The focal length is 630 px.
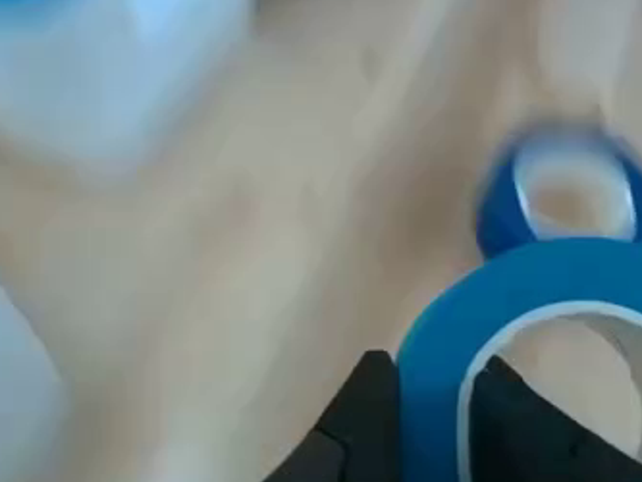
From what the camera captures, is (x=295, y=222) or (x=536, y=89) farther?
(x=536, y=89)

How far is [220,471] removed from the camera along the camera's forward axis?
189 mm

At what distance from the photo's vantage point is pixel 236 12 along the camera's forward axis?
0.263 meters

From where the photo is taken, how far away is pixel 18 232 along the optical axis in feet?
0.748

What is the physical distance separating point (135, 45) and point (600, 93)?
0.194 meters

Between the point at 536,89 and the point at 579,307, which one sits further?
the point at 536,89

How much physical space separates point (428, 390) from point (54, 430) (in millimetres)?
148

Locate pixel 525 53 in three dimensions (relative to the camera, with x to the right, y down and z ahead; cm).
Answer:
(9.4, -8.6, 28.2)

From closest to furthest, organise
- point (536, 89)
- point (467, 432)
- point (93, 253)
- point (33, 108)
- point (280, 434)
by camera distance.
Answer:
point (467, 432)
point (280, 434)
point (93, 253)
point (33, 108)
point (536, 89)

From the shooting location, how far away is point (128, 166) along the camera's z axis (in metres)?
0.242

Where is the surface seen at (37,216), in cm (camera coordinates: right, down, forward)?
(-9.9, -0.8, 23.1)

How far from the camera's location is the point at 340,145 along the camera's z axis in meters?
0.252

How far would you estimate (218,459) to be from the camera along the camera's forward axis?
0.191 meters

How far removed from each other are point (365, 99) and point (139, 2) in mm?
106

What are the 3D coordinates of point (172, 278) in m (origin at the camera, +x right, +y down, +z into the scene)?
(-0.050, 0.013, 0.221)

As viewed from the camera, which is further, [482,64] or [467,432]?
[482,64]

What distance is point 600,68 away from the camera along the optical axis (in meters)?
0.279

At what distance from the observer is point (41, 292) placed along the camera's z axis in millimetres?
217

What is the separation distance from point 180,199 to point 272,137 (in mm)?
44

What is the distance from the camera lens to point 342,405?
0.082 meters

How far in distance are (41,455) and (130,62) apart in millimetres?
123

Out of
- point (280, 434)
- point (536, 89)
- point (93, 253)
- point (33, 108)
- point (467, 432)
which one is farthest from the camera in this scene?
point (536, 89)

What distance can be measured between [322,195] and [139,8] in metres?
0.118
